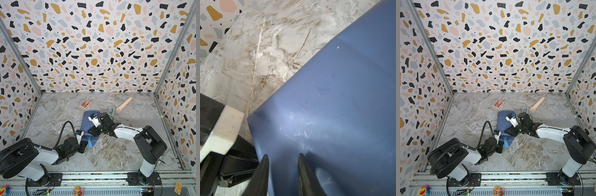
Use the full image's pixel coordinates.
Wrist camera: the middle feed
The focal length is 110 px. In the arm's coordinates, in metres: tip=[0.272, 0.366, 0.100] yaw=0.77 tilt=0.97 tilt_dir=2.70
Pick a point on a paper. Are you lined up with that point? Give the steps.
Paper: pixel (358, 101)
Going straight down, the gripper lands at: (286, 159)
Gap right in the image ≈ 0.065 m
Gap up in the image ≈ 0.040 m
Image right, in the arm's axes = (cos(yaw), sin(yaw)) = (cos(0.77), sin(0.77)) = (0.718, 0.696)
Image up, in the arm's axes = (-sin(yaw), cos(yaw)) = (-0.696, 0.718)
Move = gap right × image right + gap up × image up = 0.065 × (0.718, 0.696) + 0.040 × (-0.696, 0.718) = (0.019, 0.074) m
Target = tip + move = (0.272, 0.366) + (0.019, 0.074) = (0.291, 0.440) m
Length of the move = √(0.019² + 0.074²) = 0.076 m
Lined up (within 0.02 m)? 0.076 ≥ 0.02, so no
